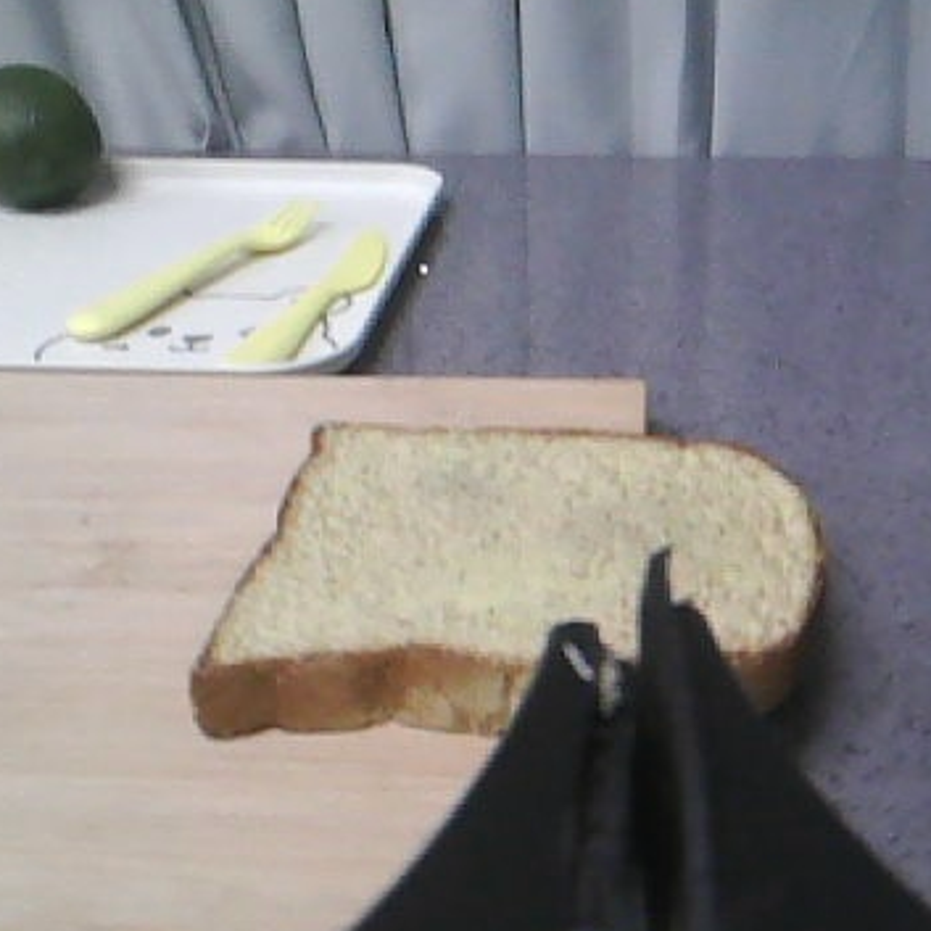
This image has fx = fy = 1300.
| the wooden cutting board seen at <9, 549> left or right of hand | Left. |
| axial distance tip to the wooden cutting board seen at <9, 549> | 218 millimetres. |
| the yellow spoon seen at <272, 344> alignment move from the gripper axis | Left: 136 millimetres and down: 101 millimetres. |
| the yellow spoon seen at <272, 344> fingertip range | 413 millimetres. |
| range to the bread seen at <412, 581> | 313 millimetres. |
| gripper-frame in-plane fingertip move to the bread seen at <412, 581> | Left: 51 millimetres and down: 89 millimetres. |
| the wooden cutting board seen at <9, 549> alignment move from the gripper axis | Left: 168 millimetres and down: 103 millimetres. |
